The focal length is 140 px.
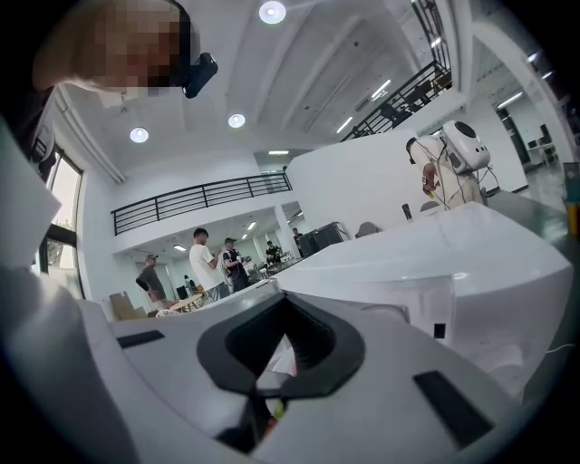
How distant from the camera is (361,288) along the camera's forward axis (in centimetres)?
14.2

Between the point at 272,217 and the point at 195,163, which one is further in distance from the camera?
the point at 272,217

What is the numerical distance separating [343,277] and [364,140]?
3.47 meters

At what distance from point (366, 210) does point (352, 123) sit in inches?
203.57

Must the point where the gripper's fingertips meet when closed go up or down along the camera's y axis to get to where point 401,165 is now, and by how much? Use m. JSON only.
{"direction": "up", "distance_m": 1.267}

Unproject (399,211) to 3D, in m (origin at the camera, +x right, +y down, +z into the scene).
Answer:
(2.238, -0.343, 2.312)

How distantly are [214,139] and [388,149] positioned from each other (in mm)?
5520

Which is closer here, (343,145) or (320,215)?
(343,145)

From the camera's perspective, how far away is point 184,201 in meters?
3.50

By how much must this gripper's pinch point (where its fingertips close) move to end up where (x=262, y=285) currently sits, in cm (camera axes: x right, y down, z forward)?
(-5.5, 8.3, 20.7)

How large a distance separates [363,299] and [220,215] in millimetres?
4346

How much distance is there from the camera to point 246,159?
4708 millimetres

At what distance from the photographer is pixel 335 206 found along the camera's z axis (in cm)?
360.2

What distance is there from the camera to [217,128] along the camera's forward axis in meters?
4.15

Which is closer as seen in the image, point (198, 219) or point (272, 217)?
point (198, 219)

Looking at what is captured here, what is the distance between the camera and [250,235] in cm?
573.7

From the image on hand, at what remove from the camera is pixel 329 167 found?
343.6 cm

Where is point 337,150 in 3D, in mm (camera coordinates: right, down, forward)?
(1252, -1973, 3095)

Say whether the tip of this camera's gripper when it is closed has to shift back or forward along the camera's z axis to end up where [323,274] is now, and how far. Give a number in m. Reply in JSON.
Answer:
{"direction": "forward", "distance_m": 0.112}

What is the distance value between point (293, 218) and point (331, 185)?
8.475 feet

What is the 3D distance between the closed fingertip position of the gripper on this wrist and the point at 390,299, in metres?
0.12

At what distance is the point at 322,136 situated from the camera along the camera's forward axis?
6224 mm

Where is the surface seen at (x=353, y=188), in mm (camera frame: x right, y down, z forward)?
(1574, -951, 3032)

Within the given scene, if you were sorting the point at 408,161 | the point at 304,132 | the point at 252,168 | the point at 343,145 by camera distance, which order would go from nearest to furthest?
the point at 408,161 < the point at 343,145 < the point at 252,168 < the point at 304,132

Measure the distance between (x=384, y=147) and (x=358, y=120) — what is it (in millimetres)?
4390

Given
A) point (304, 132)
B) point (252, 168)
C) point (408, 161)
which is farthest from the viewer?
point (304, 132)

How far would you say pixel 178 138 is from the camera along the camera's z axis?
142.60 inches
